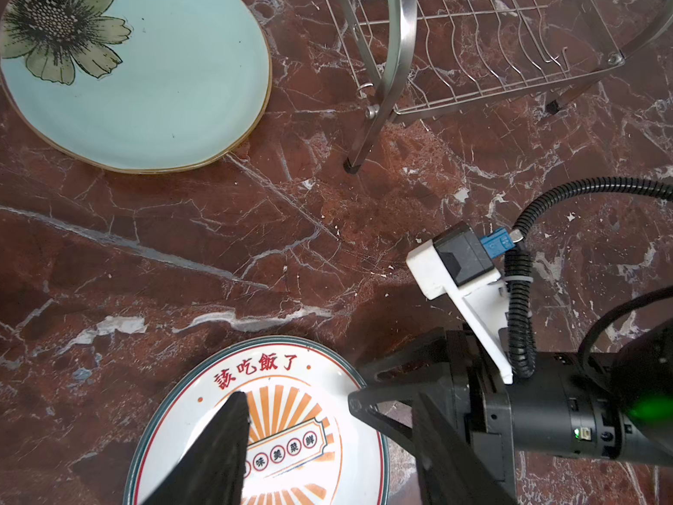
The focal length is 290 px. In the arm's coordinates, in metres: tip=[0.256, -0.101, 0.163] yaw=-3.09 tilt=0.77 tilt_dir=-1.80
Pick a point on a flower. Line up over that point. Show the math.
Flower: at (55, 28)
Spot straight below the gripper: (282, 364)
Error right in the image ≈ -0.195 m
Error up in the image ≈ 0.249 m
Image right, in the arm's axes = (cos(yaw), sin(yaw)) = (cos(-3.09), sin(-3.09)) = (-0.999, -0.052)
Image up, in the arm's axes = (-sin(yaw), cos(yaw)) = (0.052, -0.999)
Move = error right · image right + error up · image up = -0.195 · (-0.999, -0.052) + 0.249 · (0.052, -0.999) = (0.208, -0.239) m
Target = tip + move = (0.256, -0.101) + (0.208, -0.239) = (0.464, -0.340) m
Length of the move = √(0.208² + (-0.239)²) = 0.317 m
Lined up before the move (within 0.02 m)? 0.317 ≥ 0.02, so no
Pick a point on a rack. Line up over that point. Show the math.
Rack: at (455, 48)
Spot straight below the gripper: (282, 364)
Error right in the image ≈ 0.205 m
Error up in the image ≈ 0.350 m
Image right, in the arm's axes = (cos(yaw), sin(yaw)) = (cos(-3.09), sin(-3.09)) = (-0.999, -0.052)
Image up, in the arm's axes = (-sin(yaw), cos(yaw)) = (0.052, -0.999)
Move = error right · image right + error up · image up = 0.205 · (-0.999, -0.052) + 0.350 · (0.052, -0.999) = (-0.187, -0.360) m
Target = tip + move = (0.256, -0.101) + (-0.187, -0.360) = (0.069, -0.461) m
Length of the move = √((-0.187)² + (-0.360)²) = 0.406 m
Lined up before the move (within 0.02 m)? 0.406 ≥ 0.02, so no
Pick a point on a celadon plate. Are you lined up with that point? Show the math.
Celadon plate: at (135, 71)
Spot straight below the gripper: (282, 364)
Error right in the image ≈ -0.136 m
Error up in the image ≈ 0.228 m
Image right, in the arm's axes = (cos(yaw), sin(yaw)) = (cos(-3.09), sin(-3.09)) = (-0.999, -0.052)
Image up, in the arm's axes = (-sin(yaw), cos(yaw)) = (0.052, -0.999)
Move = error right · image right + error up · image up = -0.136 · (-0.999, -0.052) + 0.228 · (0.052, -0.999) = (0.148, -0.221) m
Target = tip + move = (0.256, -0.101) + (0.148, -0.221) = (0.404, -0.322) m
Length of the move = √(0.148² + (-0.221)²) = 0.266 m
Lined up (within 0.02 m)? 0.266 ≥ 0.02, so no
